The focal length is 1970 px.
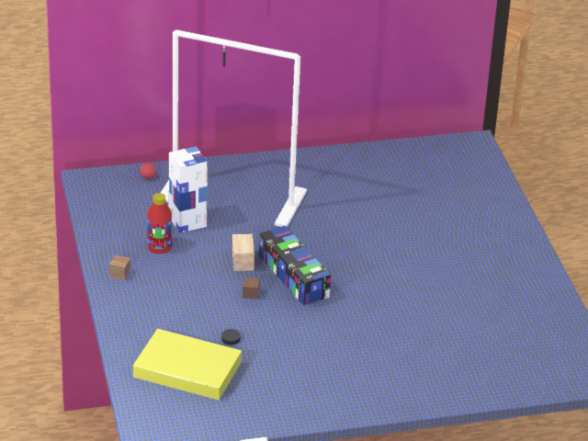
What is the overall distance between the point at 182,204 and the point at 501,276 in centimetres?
76.9

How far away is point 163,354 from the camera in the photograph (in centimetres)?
429.9

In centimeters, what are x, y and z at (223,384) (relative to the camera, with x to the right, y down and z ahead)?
(-15.1, 35.2, 424.3)

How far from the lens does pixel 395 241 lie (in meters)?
4.721

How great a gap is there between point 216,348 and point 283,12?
3.216ft

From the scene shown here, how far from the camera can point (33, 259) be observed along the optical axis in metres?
6.036

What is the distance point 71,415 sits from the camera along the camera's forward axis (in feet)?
17.953

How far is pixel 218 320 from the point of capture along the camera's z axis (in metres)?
4.456

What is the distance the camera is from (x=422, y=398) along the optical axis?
4.267 m

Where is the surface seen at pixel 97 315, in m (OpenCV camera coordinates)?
(-0.442, 0.214, 4.453)

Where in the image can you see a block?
(243, 252)

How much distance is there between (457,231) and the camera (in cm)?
476.0

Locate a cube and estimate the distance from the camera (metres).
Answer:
(251, 288), 4.503 metres

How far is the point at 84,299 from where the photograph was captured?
5.270 meters

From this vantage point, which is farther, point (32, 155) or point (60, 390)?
point (32, 155)

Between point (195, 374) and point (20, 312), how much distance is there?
1686 millimetres

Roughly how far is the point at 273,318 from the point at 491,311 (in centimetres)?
50.2

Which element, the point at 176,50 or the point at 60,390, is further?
the point at 60,390

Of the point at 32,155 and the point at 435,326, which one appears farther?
the point at 32,155
